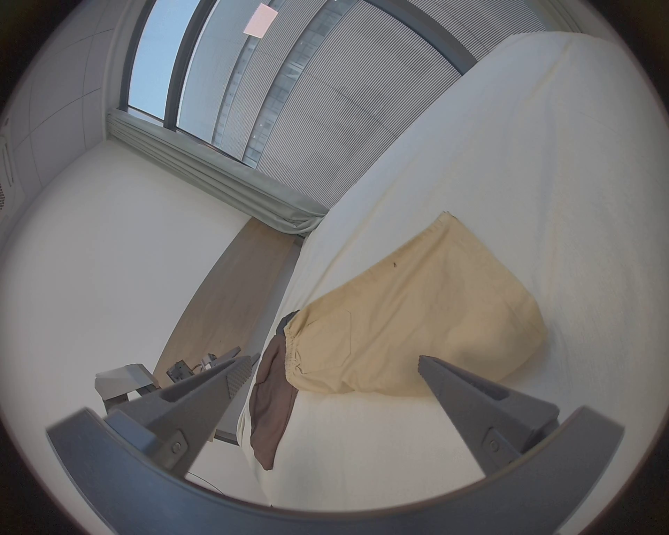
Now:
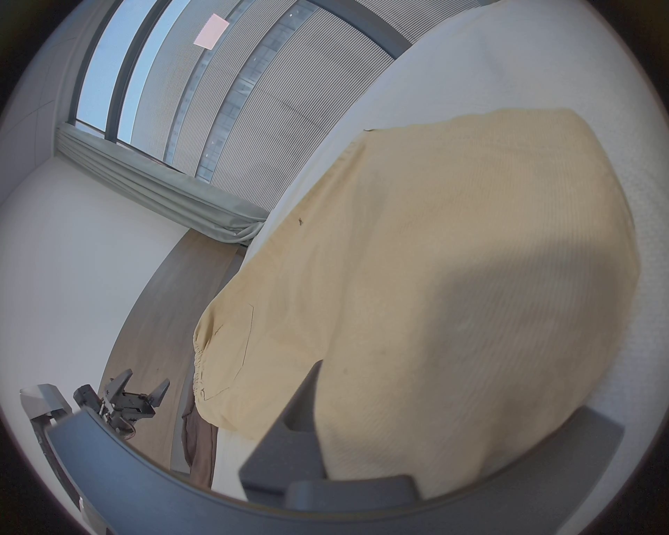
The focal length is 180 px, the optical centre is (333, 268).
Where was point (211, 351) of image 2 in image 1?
[305, 338]
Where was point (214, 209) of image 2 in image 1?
[276, 202]
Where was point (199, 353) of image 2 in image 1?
[290, 338]
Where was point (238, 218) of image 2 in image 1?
[299, 212]
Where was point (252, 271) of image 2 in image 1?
[355, 290]
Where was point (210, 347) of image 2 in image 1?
[304, 335]
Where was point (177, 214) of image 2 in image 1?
[241, 203]
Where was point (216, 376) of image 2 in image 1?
[322, 358]
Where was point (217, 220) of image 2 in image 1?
[279, 212]
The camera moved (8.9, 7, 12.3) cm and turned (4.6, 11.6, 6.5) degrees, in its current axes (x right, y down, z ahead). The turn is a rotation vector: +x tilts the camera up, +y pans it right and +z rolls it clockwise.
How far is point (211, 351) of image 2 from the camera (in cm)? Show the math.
Match in image 1: (305, 338)
Lens distortion: too large to triangulate
Depth by eye ≈ 25.1 cm
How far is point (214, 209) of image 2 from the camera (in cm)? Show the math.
Match in image 1: (276, 202)
Lens distortion: too large to triangulate
Depth by eye ≈ 101.4 cm
